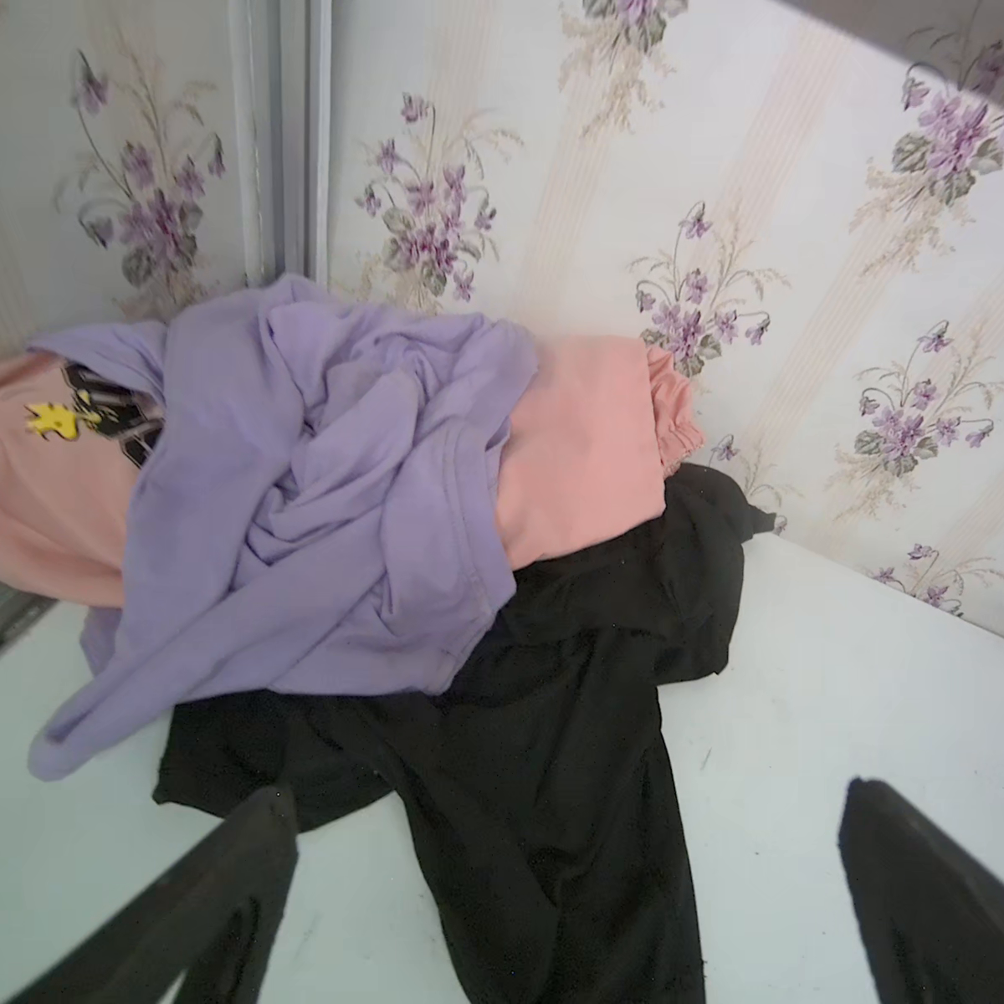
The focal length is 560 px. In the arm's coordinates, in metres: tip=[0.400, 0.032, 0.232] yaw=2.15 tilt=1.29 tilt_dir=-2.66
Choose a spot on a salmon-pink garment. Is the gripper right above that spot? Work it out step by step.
Salmon-pink garment: at (12, 486)
Where the gripper would land: below the picture
Gap right in the picture ≈ -0.229 m
Gap up in the picture ≈ 0.168 m
Picture right, in the arm's axes = (cos(yaw), sin(yaw)) = (cos(2.15), sin(2.15)) = (-0.547, 0.837)
Picture up, in the arm's axes = (-sin(yaw), cos(yaw)) = (-0.837, -0.547)
Move = gap right × picture right + gap up × picture up = -0.229 × (-0.547, 0.837) + 0.168 × (-0.837, -0.547) = (-0.015, -0.284) m
New position = tip + move = (0.400, 0.032) + (-0.015, -0.284) = (0.385, -0.252) m
Distance to move = √((-0.015)² + (-0.284)²) = 0.284 m
Lined up (within 0.02 m)? 0.284 ≥ 0.02, so no
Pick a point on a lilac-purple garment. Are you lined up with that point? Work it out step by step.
Lilac-purple garment: at (313, 570)
Where the gripper would land: below the picture
Gap right in the picture ≈ -0.087 m
Gap up in the picture ≈ 0.149 m
Picture right, in the arm's axes = (cos(yaw), sin(yaw)) = (cos(2.15), sin(2.15)) = (-0.547, 0.837)
Picture up, in the arm's axes = (-sin(yaw), cos(yaw)) = (-0.837, -0.547)
Move = gap right × picture right + gap up × picture up = -0.087 × (-0.547, 0.837) + 0.149 × (-0.837, -0.547) = (-0.077, -0.154) m
New position = tip + move = (0.400, 0.032) + (-0.077, -0.154) = (0.323, -0.122) m
Distance to move = √((-0.077)² + (-0.154)²) = 0.172 m
Lined up (within 0.02 m)? 0.172 ≥ 0.02, so no
